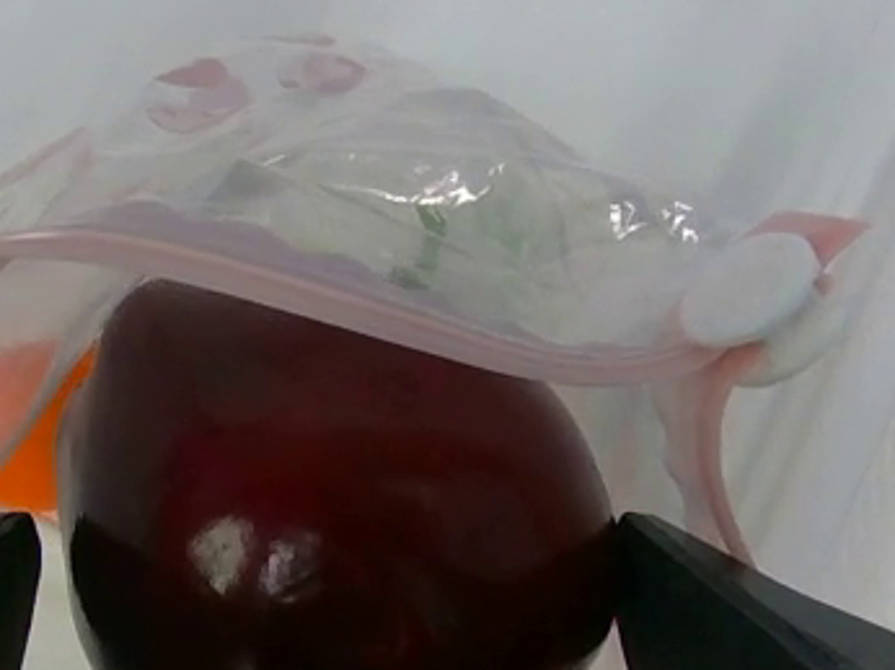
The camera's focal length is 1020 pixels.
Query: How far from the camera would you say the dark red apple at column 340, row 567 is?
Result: 11.5 centimetres.
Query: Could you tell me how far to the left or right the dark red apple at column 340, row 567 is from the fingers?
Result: 0.3 centimetres right.
